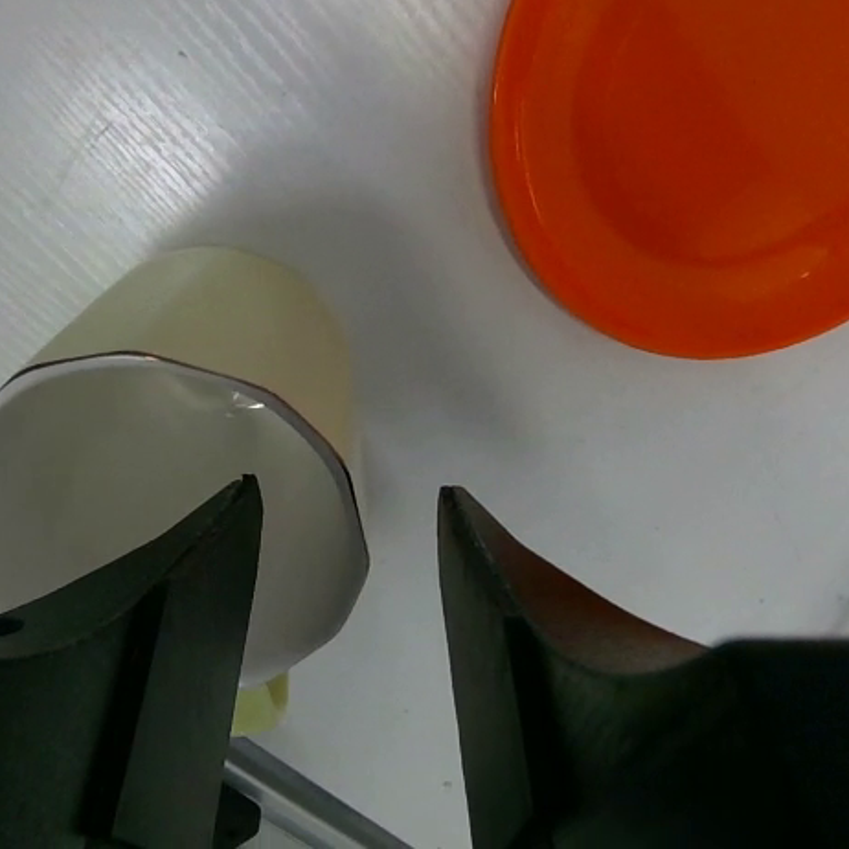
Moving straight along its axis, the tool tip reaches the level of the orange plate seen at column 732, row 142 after 4.5 inches.
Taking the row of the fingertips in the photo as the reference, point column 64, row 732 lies below it.
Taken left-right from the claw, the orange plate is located 4.3 inches to the right.
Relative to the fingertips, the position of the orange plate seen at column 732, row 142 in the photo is higher.
